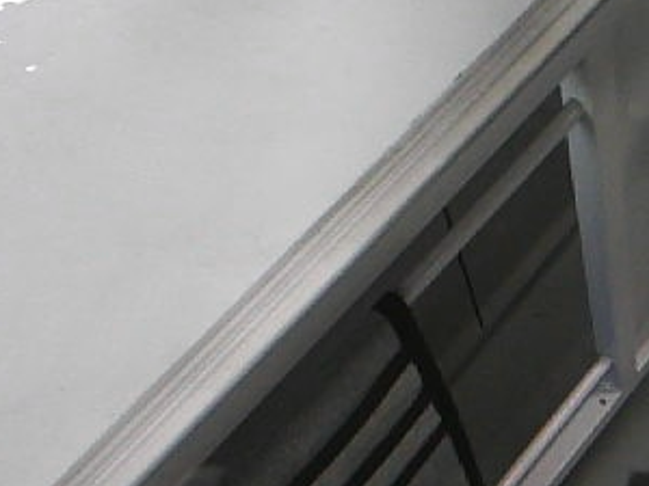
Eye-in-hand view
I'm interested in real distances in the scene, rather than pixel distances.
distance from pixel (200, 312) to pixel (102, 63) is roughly 8.2 cm
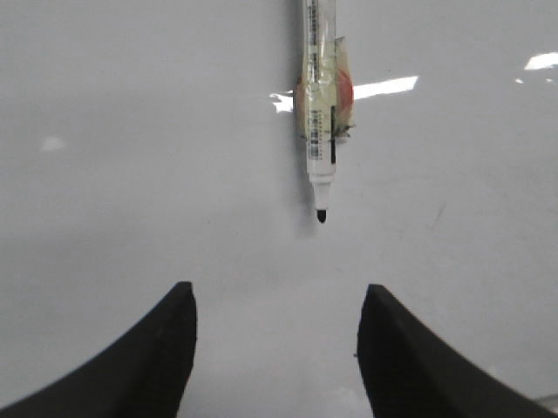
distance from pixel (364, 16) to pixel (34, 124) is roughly 17.5 cm
